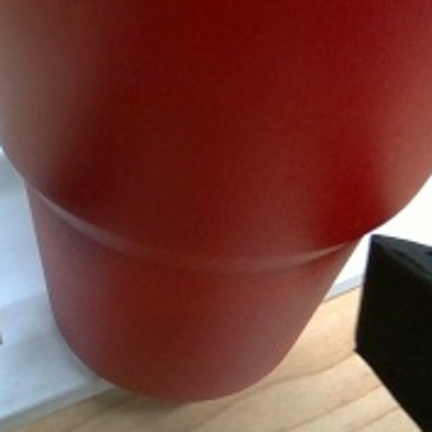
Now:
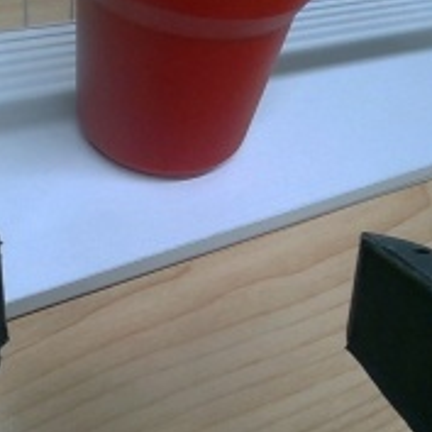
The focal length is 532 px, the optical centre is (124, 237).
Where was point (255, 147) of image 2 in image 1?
hidden
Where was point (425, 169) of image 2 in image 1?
out of view
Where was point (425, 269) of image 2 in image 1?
on the gripper
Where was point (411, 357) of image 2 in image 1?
on the gripper
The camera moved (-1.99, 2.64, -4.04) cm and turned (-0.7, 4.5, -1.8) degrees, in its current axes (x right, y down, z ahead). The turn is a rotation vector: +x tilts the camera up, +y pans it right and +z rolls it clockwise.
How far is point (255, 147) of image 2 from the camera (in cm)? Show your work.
Match in image 1: hidden, so can't triangulate
Depth ≈ 22.9 cm
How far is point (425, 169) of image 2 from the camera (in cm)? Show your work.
Match in image 1: out of view, so can't triangulate
Depth ≈ 23.9 cm
